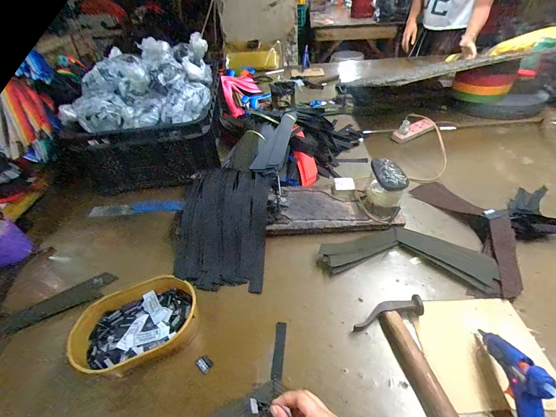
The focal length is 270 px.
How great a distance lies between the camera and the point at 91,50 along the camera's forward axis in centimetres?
107.1

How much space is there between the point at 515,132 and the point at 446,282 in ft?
2.184

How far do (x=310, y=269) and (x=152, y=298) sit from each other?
298 mm

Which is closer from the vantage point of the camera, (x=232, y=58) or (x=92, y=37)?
(x=92, y=37)

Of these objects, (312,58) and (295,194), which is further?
(312,58)

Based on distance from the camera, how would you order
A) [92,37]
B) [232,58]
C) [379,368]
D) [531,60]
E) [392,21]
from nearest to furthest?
[379,368], [531,60], [92,37], [232,58], [392,21]

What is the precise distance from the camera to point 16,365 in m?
0.477

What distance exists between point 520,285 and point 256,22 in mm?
1425

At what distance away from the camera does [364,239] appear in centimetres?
56.8

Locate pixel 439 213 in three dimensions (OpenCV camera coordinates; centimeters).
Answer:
(37.6, 1.2, 63.2)

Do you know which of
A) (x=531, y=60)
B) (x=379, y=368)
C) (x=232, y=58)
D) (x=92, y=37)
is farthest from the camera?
(x=232, y=58)

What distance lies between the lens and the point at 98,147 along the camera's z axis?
0.646 meters

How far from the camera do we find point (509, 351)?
13.96 inches

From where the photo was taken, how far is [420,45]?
143.4 cm

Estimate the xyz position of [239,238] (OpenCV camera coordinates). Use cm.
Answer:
(-7.9, 6.2, 56.2)

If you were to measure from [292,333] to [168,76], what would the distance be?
63.3cm

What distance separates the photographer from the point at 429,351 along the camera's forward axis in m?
0.424

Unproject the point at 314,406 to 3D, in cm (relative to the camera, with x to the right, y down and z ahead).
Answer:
(4.4, 23.9, 32.8)

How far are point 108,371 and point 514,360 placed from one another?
21.62 inches

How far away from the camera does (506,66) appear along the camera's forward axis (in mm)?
858

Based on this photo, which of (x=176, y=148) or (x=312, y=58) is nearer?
(x=176, y=148)

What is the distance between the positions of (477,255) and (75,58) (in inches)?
49.94

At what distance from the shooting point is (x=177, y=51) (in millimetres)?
717
